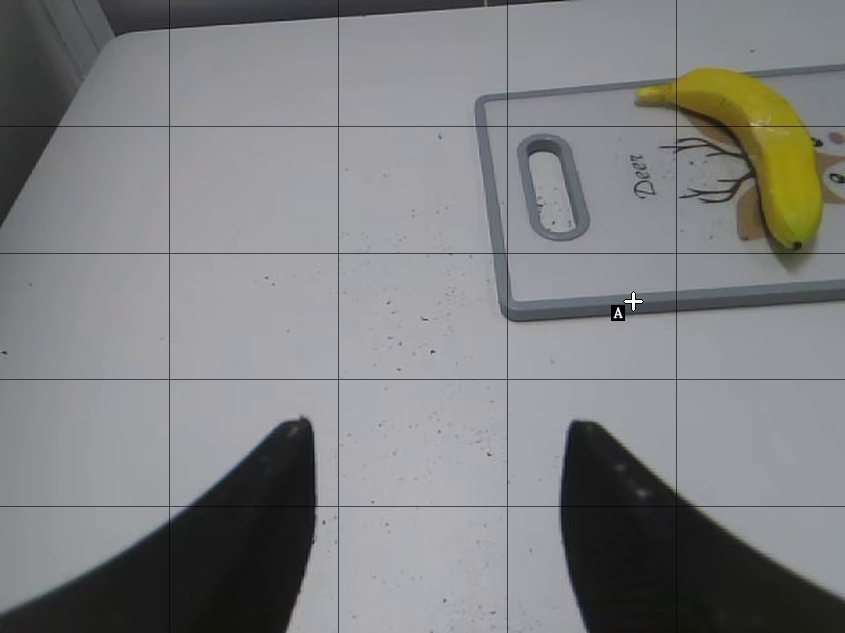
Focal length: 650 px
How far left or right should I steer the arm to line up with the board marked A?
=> right: 122 mm
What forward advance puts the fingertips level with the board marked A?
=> 261 mm
